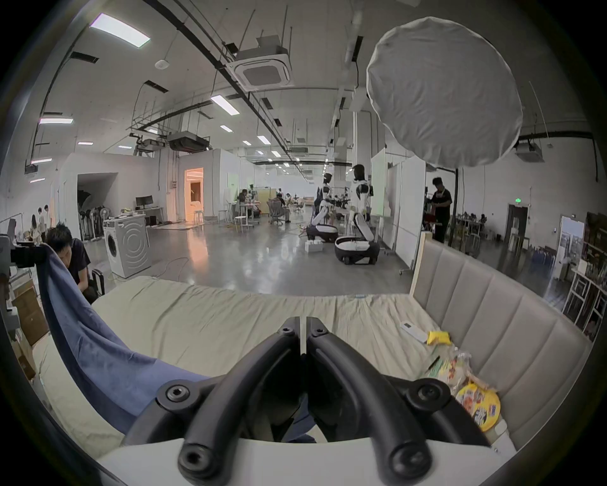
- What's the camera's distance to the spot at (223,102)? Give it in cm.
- approximately 318.7 centimetres
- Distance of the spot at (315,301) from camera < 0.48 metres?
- no
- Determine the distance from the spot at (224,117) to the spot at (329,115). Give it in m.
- approximately 4.128 metres
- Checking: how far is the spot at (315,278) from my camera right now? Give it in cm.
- approximately 232.2 centimetres
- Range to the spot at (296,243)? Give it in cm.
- approximately 400.5 centimetres
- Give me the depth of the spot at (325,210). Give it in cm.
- approximately 395.7 centimetres
